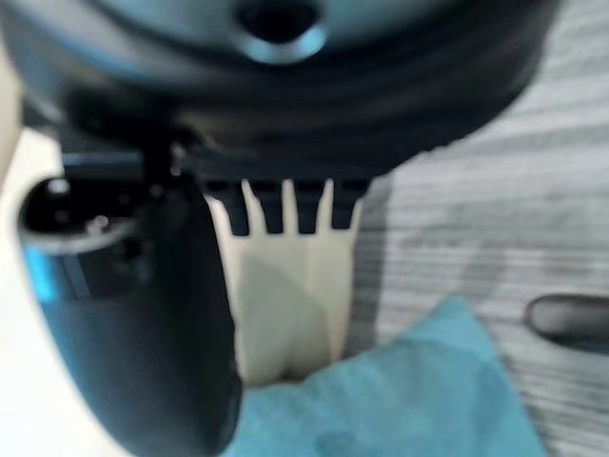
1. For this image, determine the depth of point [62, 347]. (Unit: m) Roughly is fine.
That's 0.07m.
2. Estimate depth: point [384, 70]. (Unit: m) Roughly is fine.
It's about 0.05m away.
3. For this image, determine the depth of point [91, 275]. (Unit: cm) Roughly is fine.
Looks like 6cm.
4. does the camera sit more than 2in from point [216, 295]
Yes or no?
yes
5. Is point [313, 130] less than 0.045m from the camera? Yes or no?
no
